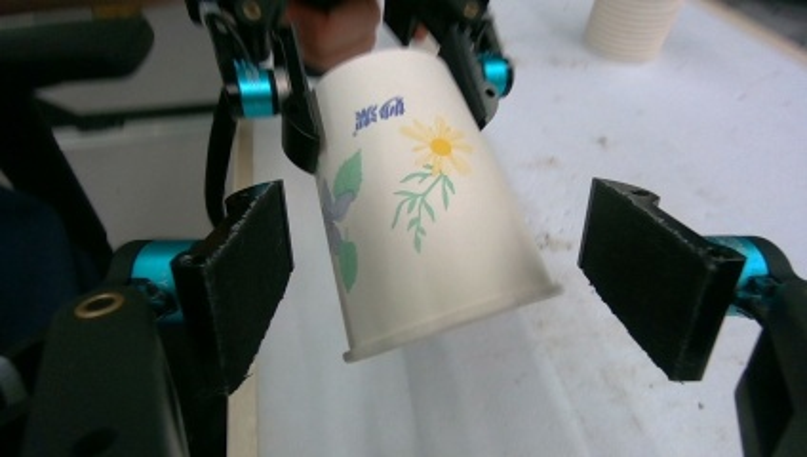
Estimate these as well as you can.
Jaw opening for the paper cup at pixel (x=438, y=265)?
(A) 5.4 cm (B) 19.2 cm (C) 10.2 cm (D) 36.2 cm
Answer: A
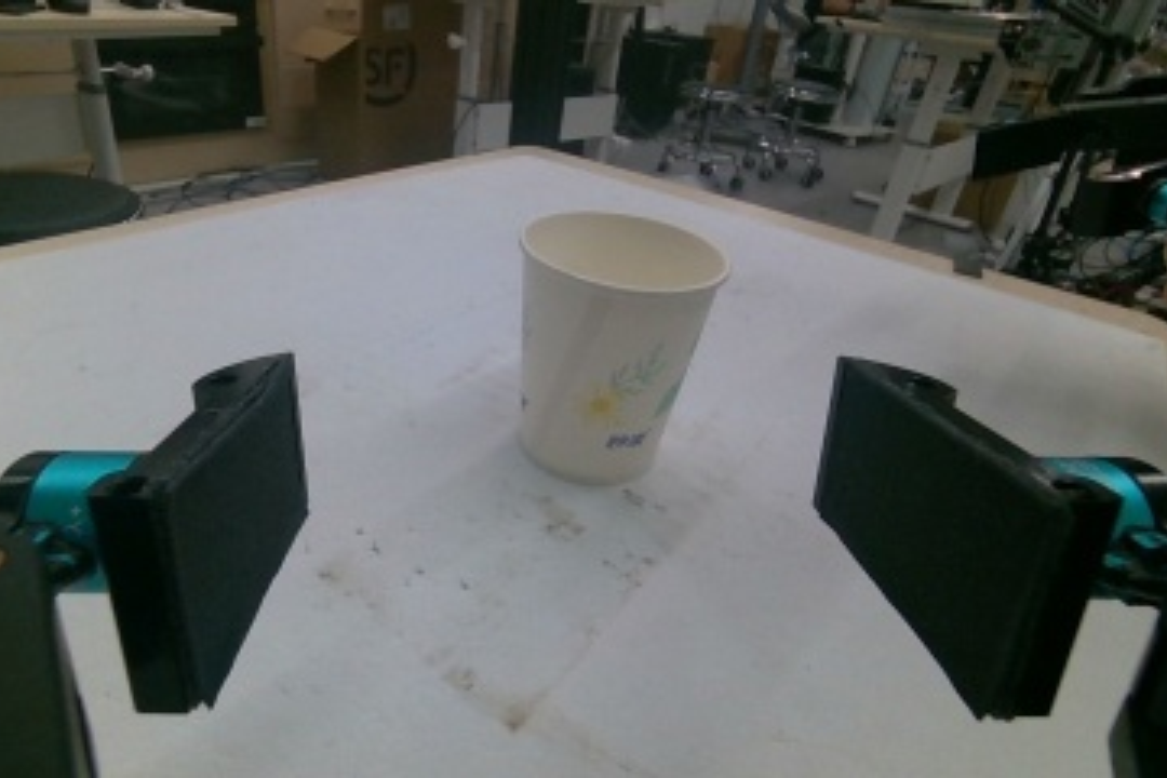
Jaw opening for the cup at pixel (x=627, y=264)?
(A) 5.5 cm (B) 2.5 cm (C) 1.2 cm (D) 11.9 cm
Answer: A
